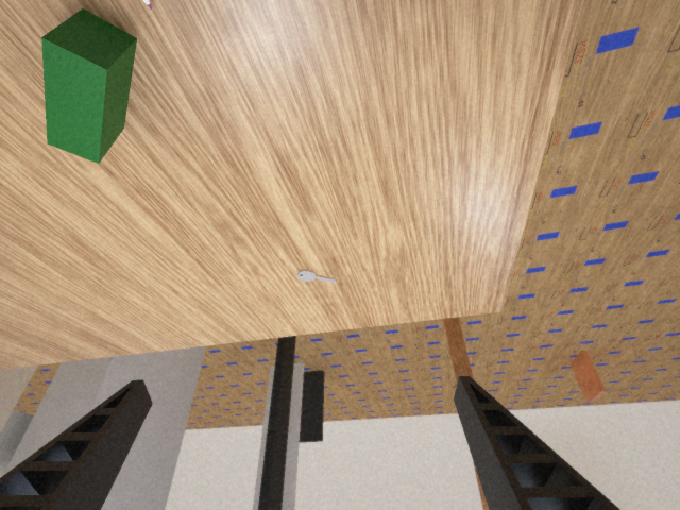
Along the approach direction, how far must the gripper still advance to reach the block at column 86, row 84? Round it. 13 cm.
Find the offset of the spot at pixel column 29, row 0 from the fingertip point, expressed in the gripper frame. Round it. 16 cm to the left; 13 cm up; 15 cm forward.
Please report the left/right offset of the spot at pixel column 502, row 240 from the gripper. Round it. 19 cm to the right.
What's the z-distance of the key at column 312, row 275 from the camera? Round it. 40 cm.
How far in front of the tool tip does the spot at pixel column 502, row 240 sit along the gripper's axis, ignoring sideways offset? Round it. 23 cm.
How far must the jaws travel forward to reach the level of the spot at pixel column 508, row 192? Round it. 21 cm.
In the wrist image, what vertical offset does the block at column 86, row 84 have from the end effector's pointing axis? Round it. 9 cm up.
